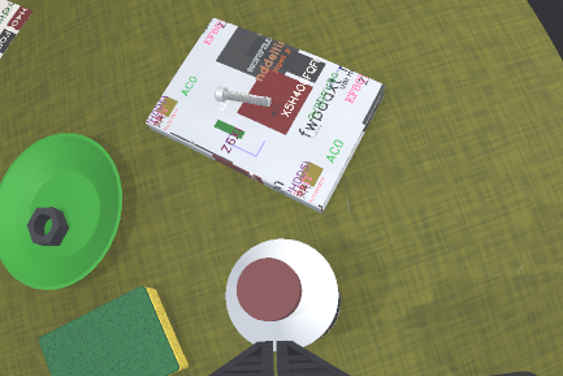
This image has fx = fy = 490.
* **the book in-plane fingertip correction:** Right: 0 centimetres, then up: 5 centimetres.
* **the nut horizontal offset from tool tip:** Left: 21 centimetres.
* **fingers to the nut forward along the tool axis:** 29 centimetres.
